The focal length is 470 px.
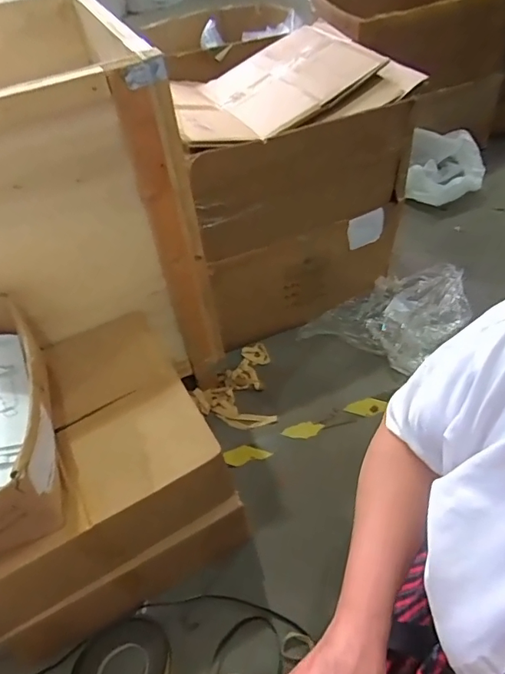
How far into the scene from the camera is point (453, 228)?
5.132 ft

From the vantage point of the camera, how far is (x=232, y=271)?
107.6 cm

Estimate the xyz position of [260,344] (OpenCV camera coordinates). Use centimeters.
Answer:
(2.2, 2.0, 126.1)

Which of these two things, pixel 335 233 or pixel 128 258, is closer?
pixel 128 258

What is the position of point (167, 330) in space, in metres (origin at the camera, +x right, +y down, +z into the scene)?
(-0.175, -0.013, 0.960)

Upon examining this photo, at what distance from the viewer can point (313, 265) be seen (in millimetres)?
1159

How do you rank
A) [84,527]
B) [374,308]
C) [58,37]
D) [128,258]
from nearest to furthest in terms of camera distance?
[84,527] → [128,258] → [58,37] → [374,308]

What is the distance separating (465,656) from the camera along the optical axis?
0.867 ft

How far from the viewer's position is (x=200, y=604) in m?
0.851

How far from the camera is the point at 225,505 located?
0.796 m

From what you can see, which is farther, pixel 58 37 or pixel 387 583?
pixel 58 37

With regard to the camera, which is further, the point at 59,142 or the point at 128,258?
the point at 128,258

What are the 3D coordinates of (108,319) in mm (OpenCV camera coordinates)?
(-276, -33, 893)

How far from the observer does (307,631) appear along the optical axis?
805mm

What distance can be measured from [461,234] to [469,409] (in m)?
1.429

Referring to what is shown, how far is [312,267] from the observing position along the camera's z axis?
3.815 feet

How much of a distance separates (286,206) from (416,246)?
0.563 meters

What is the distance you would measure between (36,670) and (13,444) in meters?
0.462

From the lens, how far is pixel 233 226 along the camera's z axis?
3.823ft

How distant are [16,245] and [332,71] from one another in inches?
31.83

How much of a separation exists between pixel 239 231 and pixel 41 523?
0.808 m

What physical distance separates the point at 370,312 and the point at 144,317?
661 mm

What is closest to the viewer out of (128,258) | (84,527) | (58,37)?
(84,527)
